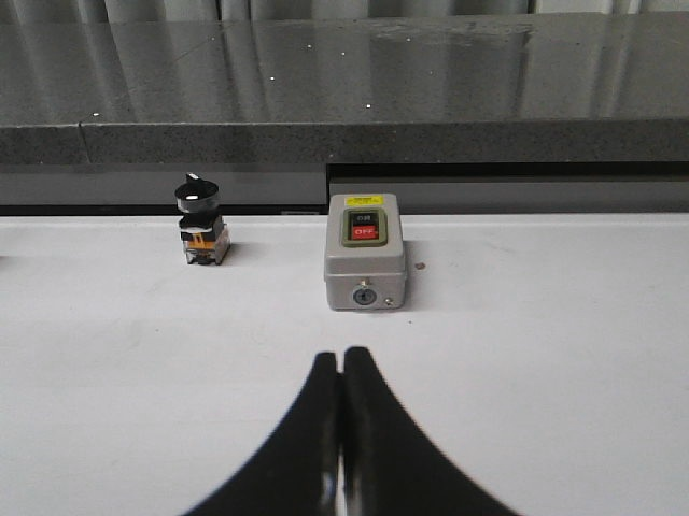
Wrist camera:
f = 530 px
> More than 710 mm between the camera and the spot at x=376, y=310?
no
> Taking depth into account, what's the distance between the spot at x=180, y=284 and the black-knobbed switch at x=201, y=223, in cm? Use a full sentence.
The distance of the spot at x=180, y=284 from the black-knobbed switch at x=201, y=223 is about 5.2 cm.
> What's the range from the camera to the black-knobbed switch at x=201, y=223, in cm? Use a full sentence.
The depth of the black-knobbed switch at x=201, y=223 is 42.6 cm.
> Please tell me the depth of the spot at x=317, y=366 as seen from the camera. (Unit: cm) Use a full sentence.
The spot at x=317, y=366 has a depth from the camera of 10.0 cm.
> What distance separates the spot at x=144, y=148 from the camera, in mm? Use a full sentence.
The distance from the camera to the spot at x=144, y=148 is 484 mm.
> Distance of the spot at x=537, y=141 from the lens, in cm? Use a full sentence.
From where the picture was taken, the spot at x=537, y=141 is about 45.8 cm away.
